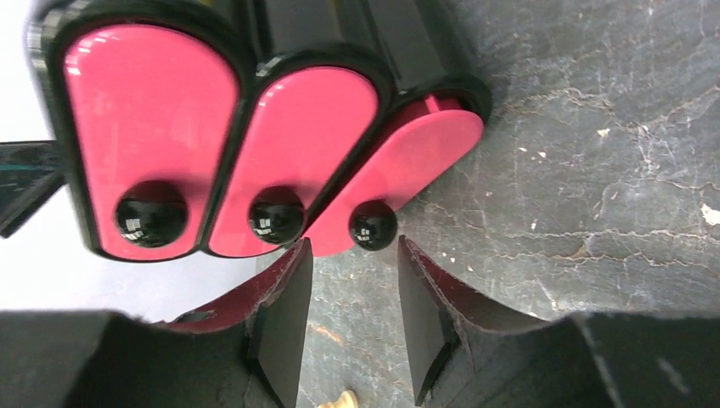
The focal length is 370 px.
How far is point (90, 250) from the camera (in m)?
0.21
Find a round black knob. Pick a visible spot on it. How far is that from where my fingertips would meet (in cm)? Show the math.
Where the fingertips would meet: at (354, 246), depth ≈ 15.0 cm
Round black knob: at (374, 220), depth ≈ 21.3 cm
Ahead = object depth - fingertip depth = 21.3 - 15.0 = 6.3 cm
Right of the fingertips ≈ 1.1 cm
Down from the fingertips ≈ -0.8 cm
Straight-line distance = sqrt(ahead^2 + right^2 + down^2) = sqrt(6.3^2 + 1.1^2 + (-0.8)^2) = 6.4 cm
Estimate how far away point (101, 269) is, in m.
0.55
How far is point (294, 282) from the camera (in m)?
0.10
